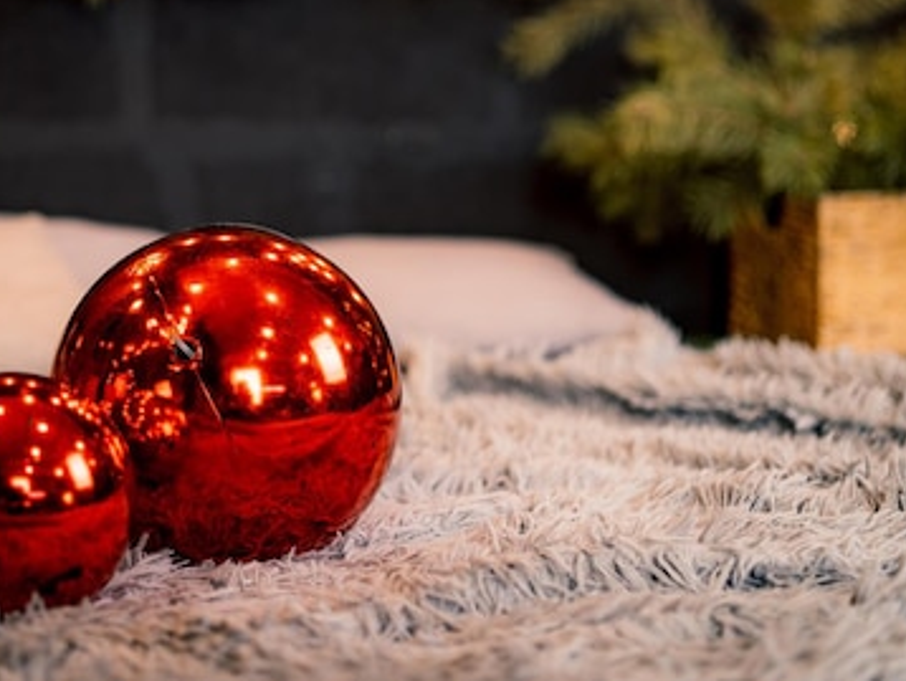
* **distance camera to the spot at <441, 84>:** 2.01m
* **the wooden box planter at pixel <887, 272> to the shiny red bauble at pixel <239, 391> straight line:** 0.77m
* **the wooden box planter camera range:** 1.76m
* **farther one between the shiny red bauble at pixel <239, 391> and the spot at <188, 74>:** the spot at <188, 74>
* **distance from camera to the spot at <843, 292>:** 1.76m
* **true distance the spot at <843, 292> to the spot at <234, 59>:** 0.63m
* **the spot at <234, 59> distance from lens:** 1.97m
* **the spot at <441, 84> ↔ the spot at <188, 74> distance:** 0.26m
